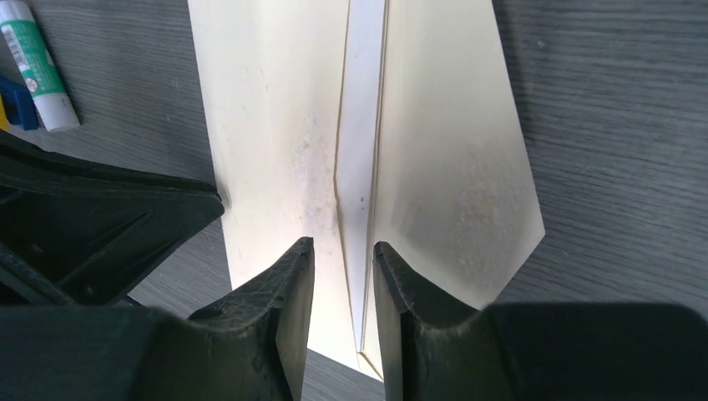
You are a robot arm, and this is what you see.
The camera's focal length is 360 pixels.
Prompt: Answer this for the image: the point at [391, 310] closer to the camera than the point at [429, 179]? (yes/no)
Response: yes

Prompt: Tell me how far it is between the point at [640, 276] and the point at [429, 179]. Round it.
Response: 8 cm

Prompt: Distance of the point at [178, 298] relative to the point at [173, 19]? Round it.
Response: 19 cm

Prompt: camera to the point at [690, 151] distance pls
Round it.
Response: 10 cm

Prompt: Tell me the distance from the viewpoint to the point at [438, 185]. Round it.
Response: 14 cm

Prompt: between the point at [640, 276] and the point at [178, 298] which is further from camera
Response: the point at [178, 298]

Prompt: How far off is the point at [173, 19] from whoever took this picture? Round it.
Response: 18 cm

